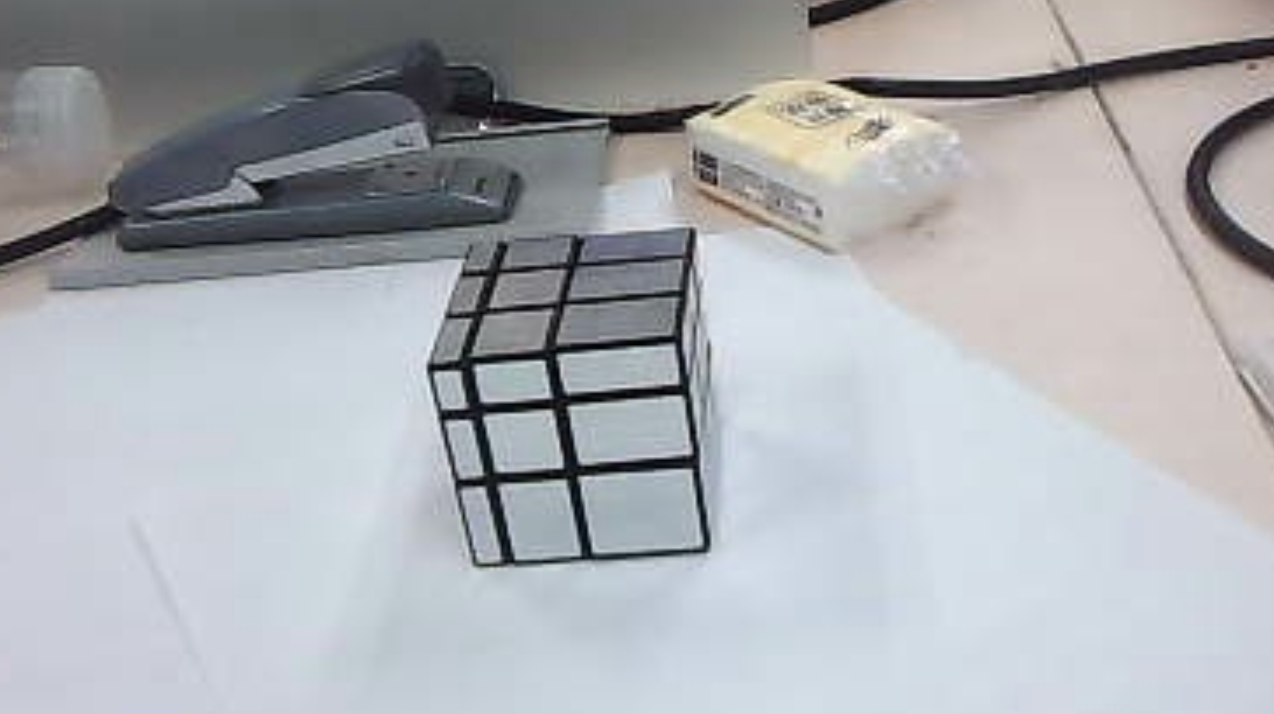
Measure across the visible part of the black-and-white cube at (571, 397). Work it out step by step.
Actual size ≈ 7.6 cm
Edges: (561, 240), (583, 558)
Apparent size = sqrt((583 - 561)^2 + (558 - 240)^2) = 319 px
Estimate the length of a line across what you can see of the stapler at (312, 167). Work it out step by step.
Actual size ≈ 5.1 cm
Edges: (304, 85), (319, 235)
Apparent size = sqrt((319 - 304)^2 + (235 - 85)^2) = 151 px
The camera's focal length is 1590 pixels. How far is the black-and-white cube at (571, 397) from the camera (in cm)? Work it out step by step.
Distance = focal length * actual size / apparent size = 1590 * 7.6 / 319 = 37.9 cm
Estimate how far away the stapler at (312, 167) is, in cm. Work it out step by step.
Distance = focal length * actual size / apparent size = 1590 * 5.1 / 151 = 53.7 cm
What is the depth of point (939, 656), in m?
0.335
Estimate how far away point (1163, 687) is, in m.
0.321
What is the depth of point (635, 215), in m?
0.536
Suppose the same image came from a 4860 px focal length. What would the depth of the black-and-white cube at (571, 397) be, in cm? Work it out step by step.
Distance = focal length * actual size / apparent size = 4860 * 7.6 / 319 = 115.8 cm
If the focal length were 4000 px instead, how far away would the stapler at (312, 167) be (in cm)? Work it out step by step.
Distance = focal length * actual size / apparent size = 4000 * 5.1 / 151 = 135.1 cm
